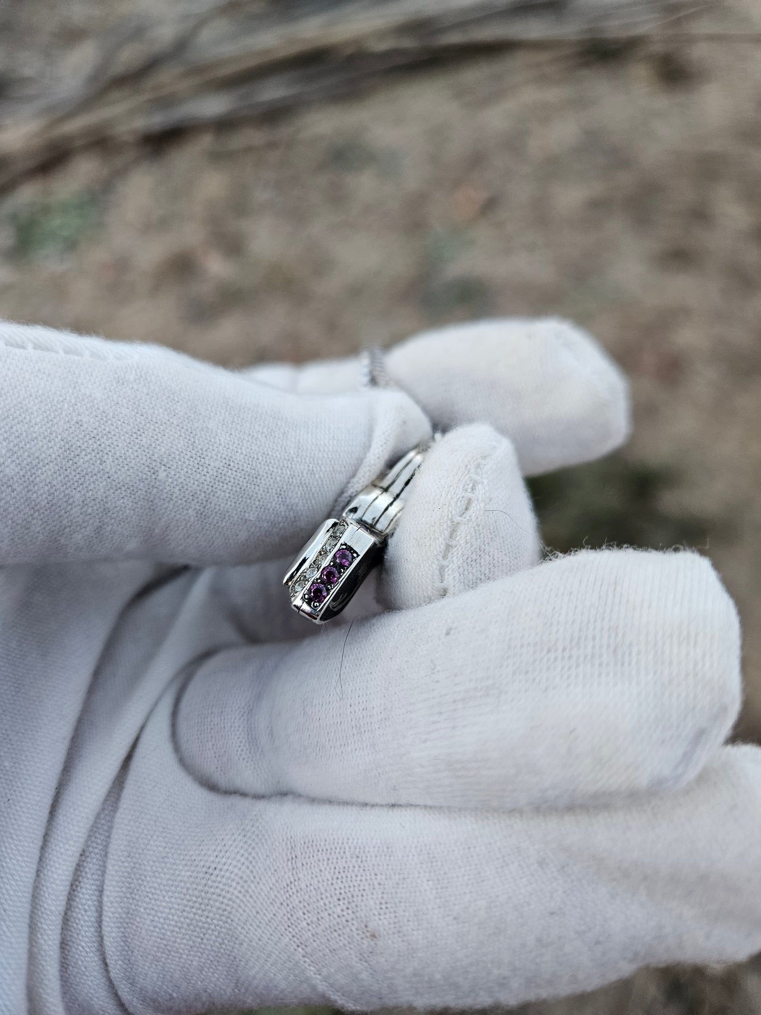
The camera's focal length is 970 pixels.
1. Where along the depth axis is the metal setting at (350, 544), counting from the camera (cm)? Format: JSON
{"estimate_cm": 9.7}
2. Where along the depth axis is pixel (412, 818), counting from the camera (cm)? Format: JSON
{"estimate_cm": 9.2}
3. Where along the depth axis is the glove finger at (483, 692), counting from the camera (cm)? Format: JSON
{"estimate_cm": 8.6}
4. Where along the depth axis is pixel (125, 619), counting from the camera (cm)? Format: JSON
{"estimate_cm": 11.7}
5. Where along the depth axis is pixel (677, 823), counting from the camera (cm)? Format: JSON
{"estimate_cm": 8.5}
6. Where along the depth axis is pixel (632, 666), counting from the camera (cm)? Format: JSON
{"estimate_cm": 8.2}
